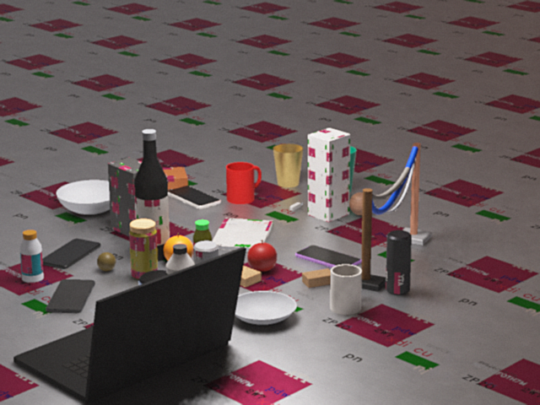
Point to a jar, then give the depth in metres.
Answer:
(143, 247), 3.199 metres

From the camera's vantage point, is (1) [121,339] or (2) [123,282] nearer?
(1) [121,339]

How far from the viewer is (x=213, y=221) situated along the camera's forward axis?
11.697 ft

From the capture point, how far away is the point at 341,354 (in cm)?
288.7

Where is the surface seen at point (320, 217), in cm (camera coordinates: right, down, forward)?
(12.3, 3.6, 357.0)

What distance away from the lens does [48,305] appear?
309.2cm

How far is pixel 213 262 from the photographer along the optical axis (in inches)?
108.94

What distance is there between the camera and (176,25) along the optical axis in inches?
213.72

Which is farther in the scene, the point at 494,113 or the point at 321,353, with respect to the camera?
the point at 494,113

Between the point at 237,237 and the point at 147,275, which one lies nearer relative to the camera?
the point at 147,275

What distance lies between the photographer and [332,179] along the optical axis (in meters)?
3.525

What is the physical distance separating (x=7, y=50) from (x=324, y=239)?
2057 mm

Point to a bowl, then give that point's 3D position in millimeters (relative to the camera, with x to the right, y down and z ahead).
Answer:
[85,197], at (-467, -14, 3695)

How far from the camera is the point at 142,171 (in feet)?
10.736

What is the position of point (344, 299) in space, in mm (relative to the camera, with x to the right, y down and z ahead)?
(156, 204, 3049)

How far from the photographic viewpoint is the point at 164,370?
2820mm

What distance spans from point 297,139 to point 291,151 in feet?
1.132

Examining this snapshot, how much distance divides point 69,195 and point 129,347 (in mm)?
1037

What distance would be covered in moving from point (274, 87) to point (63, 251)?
1.455m
